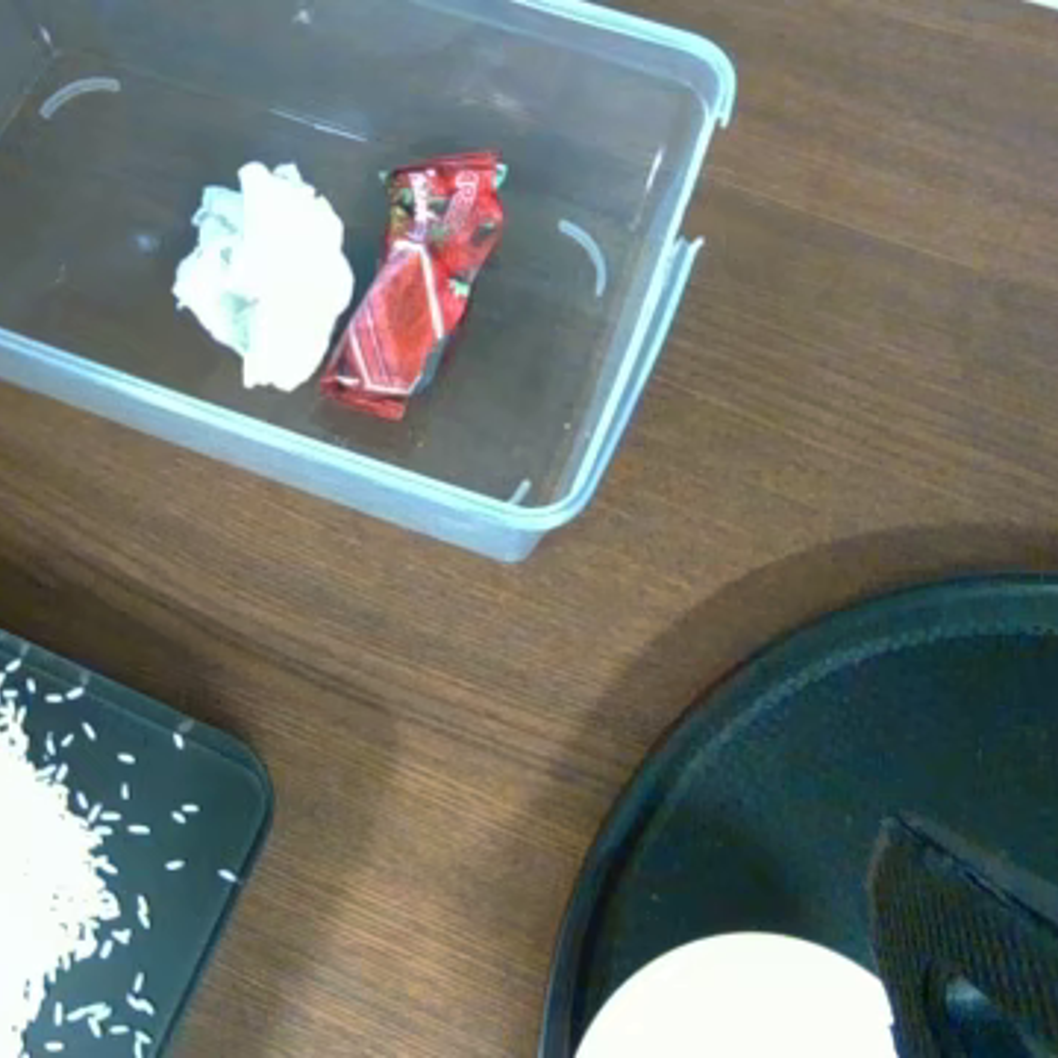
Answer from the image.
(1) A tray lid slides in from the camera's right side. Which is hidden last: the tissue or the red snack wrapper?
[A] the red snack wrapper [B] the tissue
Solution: [B] the tissue
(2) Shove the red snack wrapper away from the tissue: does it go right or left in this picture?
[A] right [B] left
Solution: [A] right
